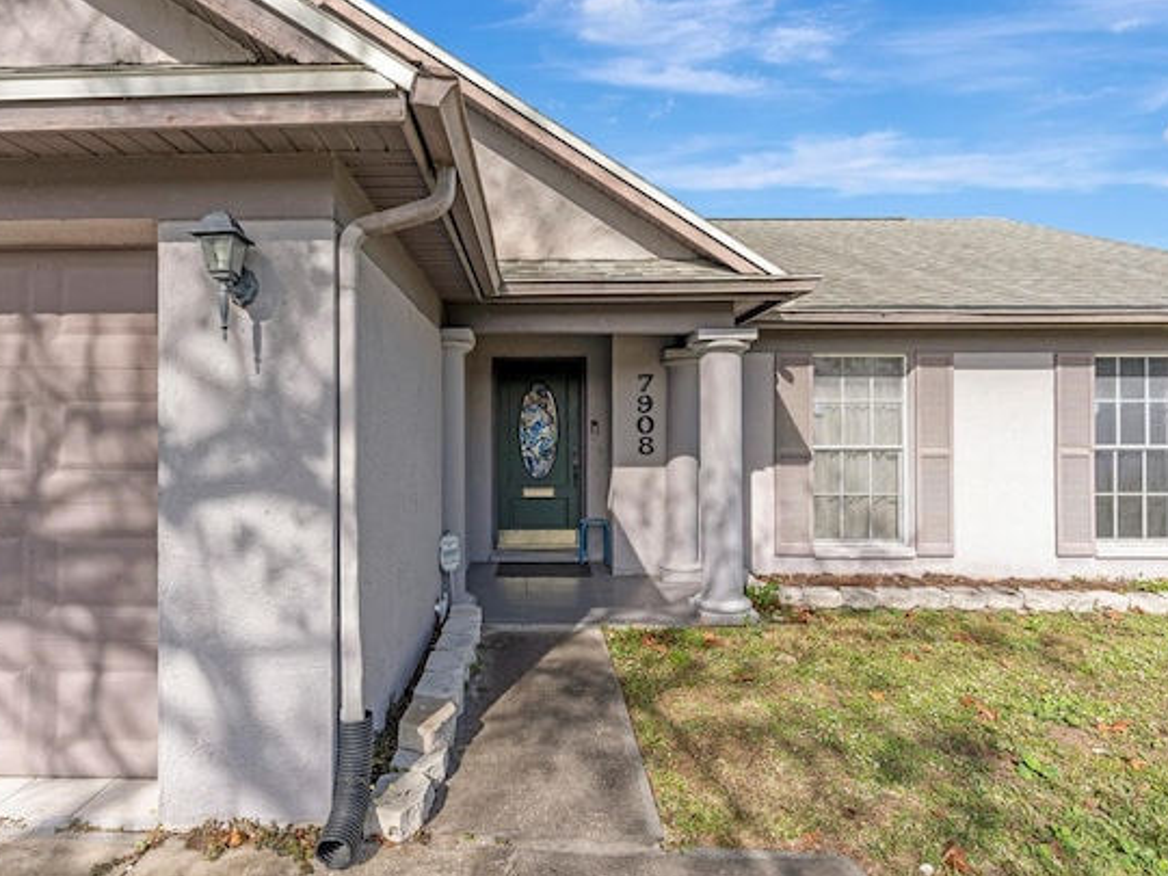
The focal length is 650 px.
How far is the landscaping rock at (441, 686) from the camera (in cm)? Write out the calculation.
Edge pixels: (415, 687), (464, 705)
Actual span ≈ 31.7 cm
Span in the image = √((464 − 415)² + (705 − 687)²) = 52 px
Distance from the camera = focal length × actual span ÷ span in the image = 650 × 31.7 ÷ 52 = 396.2 cm
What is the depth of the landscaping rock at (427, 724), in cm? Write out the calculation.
Edge pixels: (399, 723), (456, 723)
Actual span ≈ 30.2 cm
Span in the image = 456 − 399 = 57 px
Distance from the camera = focal length × actual span ÷ span in the image = 650 × 30.2 ÷ 57 = 344.4 cm
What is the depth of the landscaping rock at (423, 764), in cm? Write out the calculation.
Edge pixels: (394, 753), (449, 768)
Actual span ≈ 28.6 cm
Span in the image = √((449 − 394)² + (768 − 753)²) = 57 px
Distance from the camera = focal length × actual span ÷ span in the image = 650 × 28.6 ÷ 57 = 326.1 cm
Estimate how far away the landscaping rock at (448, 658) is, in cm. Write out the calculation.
Edge pixels: (427, 660), (475, 659)
Actual span ≈ 32.9 cm
Span in the image = √((475 − 427)² + (660 − 659)²) = 48 px
Distance from the camera = focal length × actual span ÷ span in the image = 650 × 32.9 ÷ 48 = 445.5 cm
